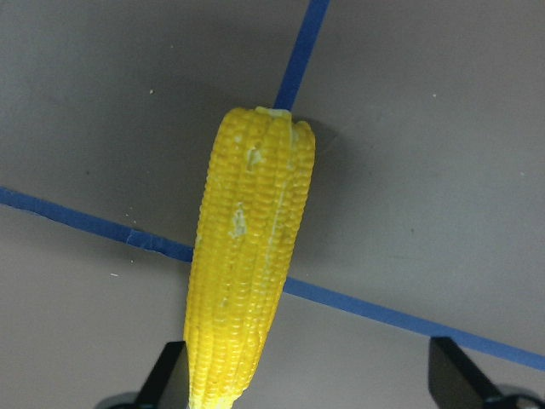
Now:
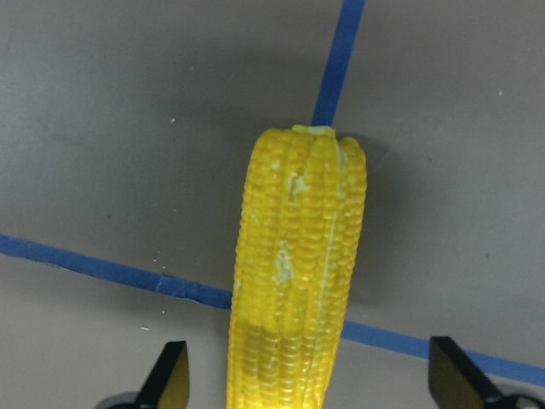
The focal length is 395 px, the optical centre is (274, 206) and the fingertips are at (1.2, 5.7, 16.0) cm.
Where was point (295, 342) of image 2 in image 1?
[245, 286]
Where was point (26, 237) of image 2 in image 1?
[9, 185]
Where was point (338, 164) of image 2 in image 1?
[290, 142]
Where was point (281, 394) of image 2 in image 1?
[230, 329]
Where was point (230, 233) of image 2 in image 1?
[195, 195]
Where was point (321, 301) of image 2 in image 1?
[268, 254]
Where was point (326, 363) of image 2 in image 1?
[269, 307]
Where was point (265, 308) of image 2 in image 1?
[221, 257]
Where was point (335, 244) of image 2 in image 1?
[282, 208]
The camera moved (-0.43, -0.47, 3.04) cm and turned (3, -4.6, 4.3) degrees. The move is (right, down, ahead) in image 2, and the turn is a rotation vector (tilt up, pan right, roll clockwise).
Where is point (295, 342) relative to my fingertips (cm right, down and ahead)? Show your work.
Same point in image 1: (245, 286)
Lens distortion: small
Without the rotation = (245, 286) rotated by (-3, 4.6, -4.3) degrees = (284, 308)
Parallax in y = 308 - 342 = -34 px
Pixels from centre = 308 - 206 = 102 px
Depth = (focal length * move down - pixels from centre * move ahead) / parallax = (395 * (-0.47) - 102 * 3.04) / (-34) = (-185.65 - 310.08) / (-34) = -495.73 / (-34) = 14.6 cm
Right of the camera = (x - centre x) * depth / focal length = (295 - 274) * 14.6 / 395 = 0.8 cm
Down from the camera = (y - centre y) * depth / focal length = (342 - 206) * 14.6 / 395 = 5.0 cm
From the fingertips = (right, down, depth) - fingertips = (0.8, 5.0, 14.6) - (1.2, 5.7, 16.0) = (-0.4, -0.7, -1.4) cm
Between the fingers? yes
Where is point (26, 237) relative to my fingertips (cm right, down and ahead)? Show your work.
Same point in image 1: (9, 185)
Lens distortion: small
Without the rotation = (9, 185) rotated by (-3, 4.6, -4.3) degrees = (53, 224)
Parallax in x = 53 - 26 = 27 px
Pixels from centre = 53 - 274 = -221 px
Depth = (focal length * move right - pixels from centre * move ahead) / parallax = (395 * (-0.43) - (-221) * 3.04) / 27 = (-169.85 - (-671.84)) / 27 = 501.99 / 27 = 18.6 cm
Right of the camera = (x - centre x) * depth / focal length = (26 - 274) * 18.6 / 395 = -11.7 cm
Down from the camera = (y - centre y) * depth / focal length = (237 - 206) * 18.6 / 395 = 1.5 cm
From the fingertips = (right, down, depth) - fingertips = (-11.7, 1.5, 18.6) - (1.2, 5.7, 16.0) = (-12.9, -4.2, 2.6) cm
Between the fingers? no
